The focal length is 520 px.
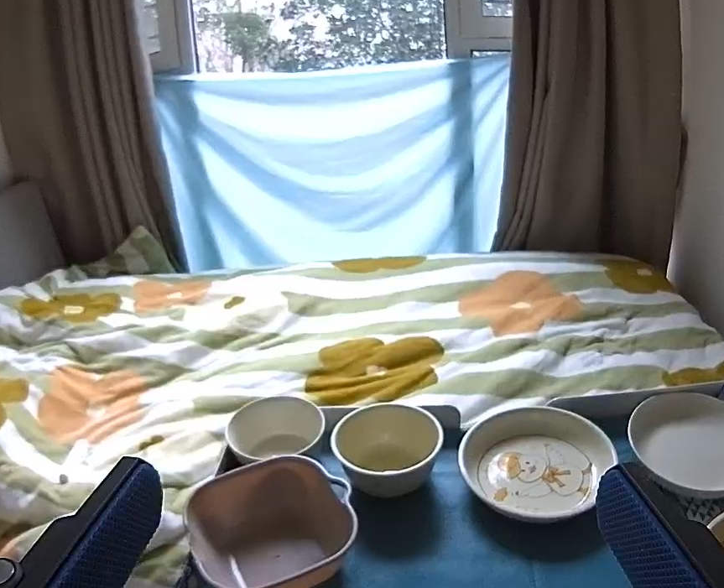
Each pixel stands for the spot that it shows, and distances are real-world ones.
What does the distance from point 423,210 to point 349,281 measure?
49.4cm

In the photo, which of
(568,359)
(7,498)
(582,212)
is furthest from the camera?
(582,212)

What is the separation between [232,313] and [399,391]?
522 mm

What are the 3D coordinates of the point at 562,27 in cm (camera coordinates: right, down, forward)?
(57.9, -79.6, 129.9)

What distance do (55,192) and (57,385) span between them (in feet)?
3.095

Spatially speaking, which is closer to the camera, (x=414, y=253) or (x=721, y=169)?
(x=721, y=169)

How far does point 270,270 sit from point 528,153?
852mm

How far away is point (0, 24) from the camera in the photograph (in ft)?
4.303

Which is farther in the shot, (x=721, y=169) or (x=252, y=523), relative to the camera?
(x=721, y=169)

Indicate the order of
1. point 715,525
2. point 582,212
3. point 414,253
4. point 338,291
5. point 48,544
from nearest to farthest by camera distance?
point 48,544, point 715,525, point 338,291, point 582,212, point 414,253

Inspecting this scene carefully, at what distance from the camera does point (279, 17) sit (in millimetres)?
1567

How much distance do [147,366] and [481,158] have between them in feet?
4.033

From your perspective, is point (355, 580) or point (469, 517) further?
point (469, 517)

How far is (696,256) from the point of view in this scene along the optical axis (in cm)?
130.3

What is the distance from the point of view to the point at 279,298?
1333 millimetres

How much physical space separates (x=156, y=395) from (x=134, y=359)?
136 mm

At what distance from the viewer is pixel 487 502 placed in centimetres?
47.9

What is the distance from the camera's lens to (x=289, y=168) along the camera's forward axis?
1719 millimetres

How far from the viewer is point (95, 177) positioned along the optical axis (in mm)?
1602

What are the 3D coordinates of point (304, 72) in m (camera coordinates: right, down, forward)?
(-0.197, -0.740, 1.612)

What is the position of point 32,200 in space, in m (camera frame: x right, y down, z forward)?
(-1.157, -0.340, 1.530)

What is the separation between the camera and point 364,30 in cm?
157.7

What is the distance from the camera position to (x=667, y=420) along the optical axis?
0.558 meters
